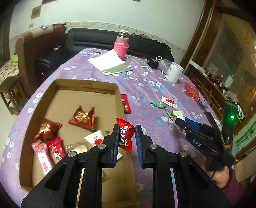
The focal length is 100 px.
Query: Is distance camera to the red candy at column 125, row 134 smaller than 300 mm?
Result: Yes.
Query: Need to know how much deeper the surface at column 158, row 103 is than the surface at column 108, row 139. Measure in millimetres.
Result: 243 mm.
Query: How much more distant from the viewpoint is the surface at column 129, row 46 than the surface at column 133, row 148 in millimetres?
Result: 1097 mm.
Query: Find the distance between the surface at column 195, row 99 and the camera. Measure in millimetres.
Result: 478 mm.
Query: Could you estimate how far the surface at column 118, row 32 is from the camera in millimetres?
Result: 1265 mm.
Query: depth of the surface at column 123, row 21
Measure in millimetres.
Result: 1198 mm.
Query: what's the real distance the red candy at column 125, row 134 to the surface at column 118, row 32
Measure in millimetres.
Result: 1655 mm.
